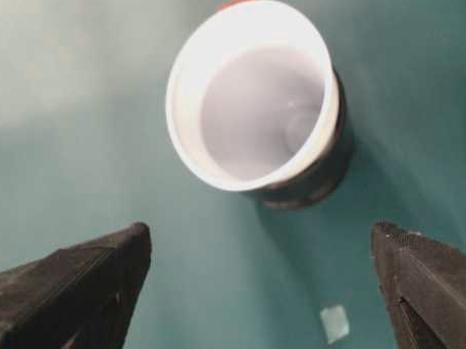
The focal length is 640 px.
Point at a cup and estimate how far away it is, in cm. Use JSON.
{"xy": [251, 91], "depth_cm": 32.3}
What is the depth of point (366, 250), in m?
0.341
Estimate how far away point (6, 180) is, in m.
0.394
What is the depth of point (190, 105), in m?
0.295
